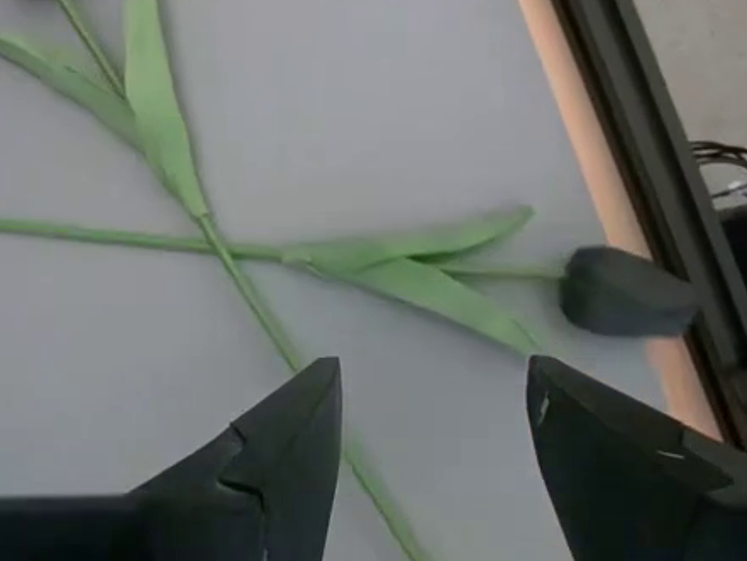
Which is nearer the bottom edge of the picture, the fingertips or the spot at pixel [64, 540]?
The spot at pixel [64, 540].
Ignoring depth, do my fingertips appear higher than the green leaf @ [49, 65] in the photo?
Nope.
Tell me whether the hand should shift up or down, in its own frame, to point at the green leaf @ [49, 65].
Up.
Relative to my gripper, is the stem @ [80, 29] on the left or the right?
left
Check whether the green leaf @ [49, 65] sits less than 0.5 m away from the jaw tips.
Yep.
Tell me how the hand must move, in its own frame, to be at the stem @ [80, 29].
0.131 m left, 0.075 m up, 0.141 m forward.
